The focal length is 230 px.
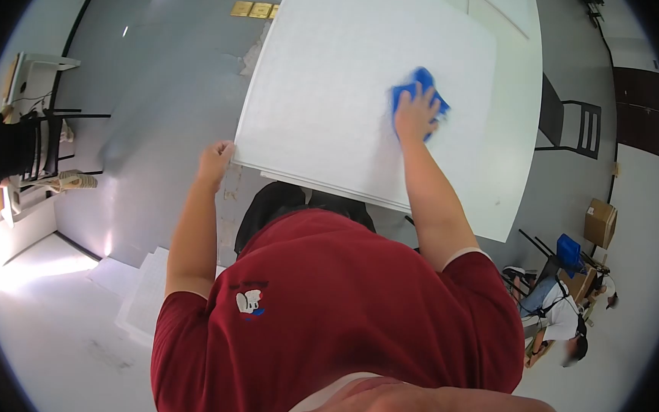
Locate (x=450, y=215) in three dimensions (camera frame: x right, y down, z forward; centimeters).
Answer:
(18.8, 1.5, 33.0)

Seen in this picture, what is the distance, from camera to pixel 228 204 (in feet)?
3.954

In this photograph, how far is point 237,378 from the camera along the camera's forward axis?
131mm

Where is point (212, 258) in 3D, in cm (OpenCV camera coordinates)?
(-20.4, 9.2, 36.5)

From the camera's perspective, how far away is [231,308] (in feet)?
0.584

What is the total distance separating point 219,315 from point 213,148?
34.5 cm

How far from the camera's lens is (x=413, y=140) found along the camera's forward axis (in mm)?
412

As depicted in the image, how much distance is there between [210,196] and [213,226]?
0.054 metres

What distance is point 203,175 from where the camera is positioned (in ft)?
1.204

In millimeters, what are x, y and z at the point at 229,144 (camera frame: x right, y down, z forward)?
(-205, -126, 435)

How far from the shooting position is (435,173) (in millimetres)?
380

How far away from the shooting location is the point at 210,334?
159mm

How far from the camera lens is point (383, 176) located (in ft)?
1.654

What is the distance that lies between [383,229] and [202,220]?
0.772 metres

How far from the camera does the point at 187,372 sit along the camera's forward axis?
0.130 meters
